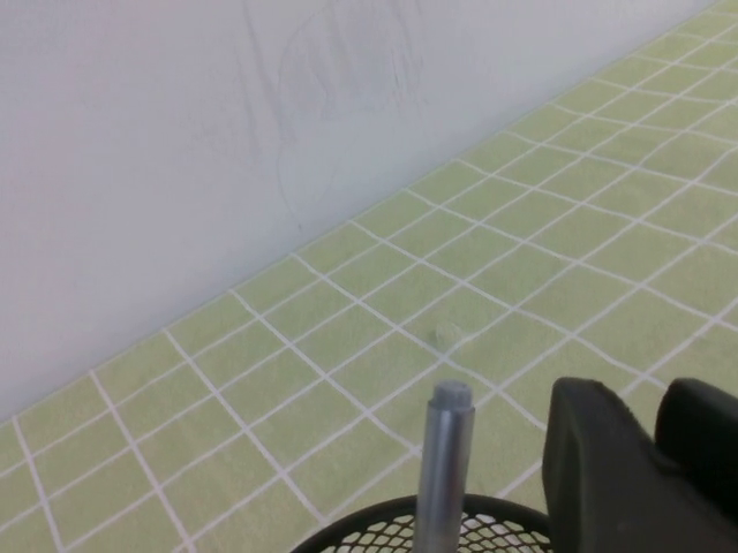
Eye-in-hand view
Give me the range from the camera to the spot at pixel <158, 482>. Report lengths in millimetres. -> 332
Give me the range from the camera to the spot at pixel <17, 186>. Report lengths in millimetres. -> 373
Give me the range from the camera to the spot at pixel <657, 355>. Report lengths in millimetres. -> 308
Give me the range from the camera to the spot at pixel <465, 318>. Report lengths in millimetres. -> 364
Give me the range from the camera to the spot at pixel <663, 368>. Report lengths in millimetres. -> 301
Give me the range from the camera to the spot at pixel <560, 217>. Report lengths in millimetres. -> 412
